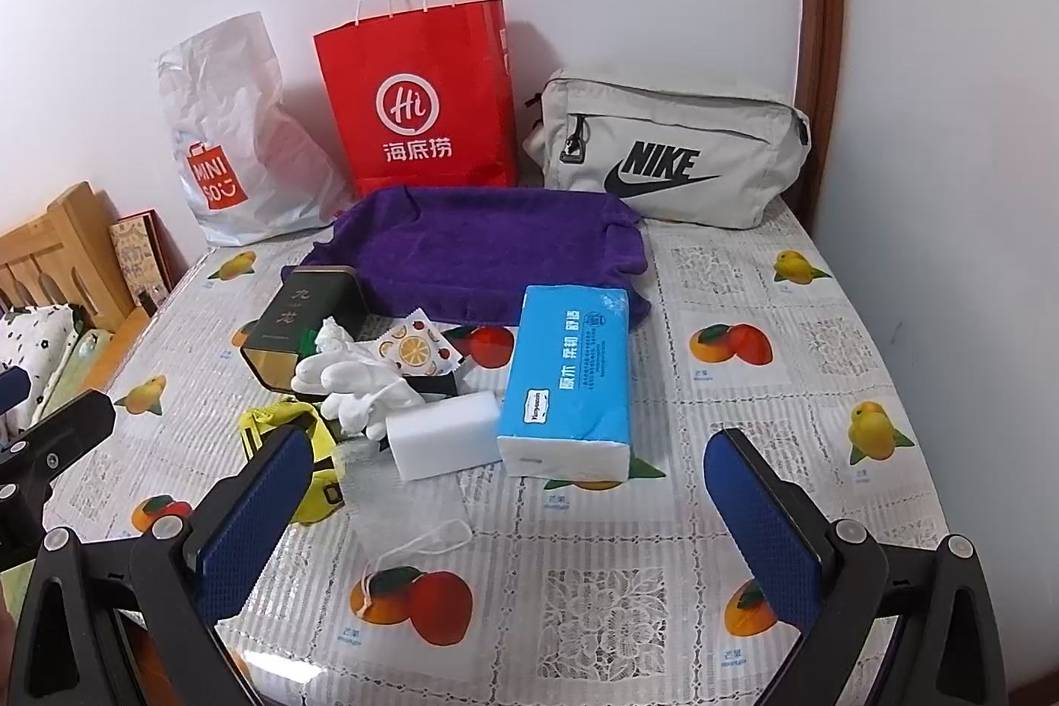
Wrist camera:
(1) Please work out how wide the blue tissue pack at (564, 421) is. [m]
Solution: 0.085 m.
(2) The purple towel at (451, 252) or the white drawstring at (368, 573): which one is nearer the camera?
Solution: The white drawstring.
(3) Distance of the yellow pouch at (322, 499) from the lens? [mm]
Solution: 295 mm.
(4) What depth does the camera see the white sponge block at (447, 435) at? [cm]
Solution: 30.3 cm.
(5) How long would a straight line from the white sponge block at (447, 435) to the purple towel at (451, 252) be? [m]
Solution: 0.283 m.
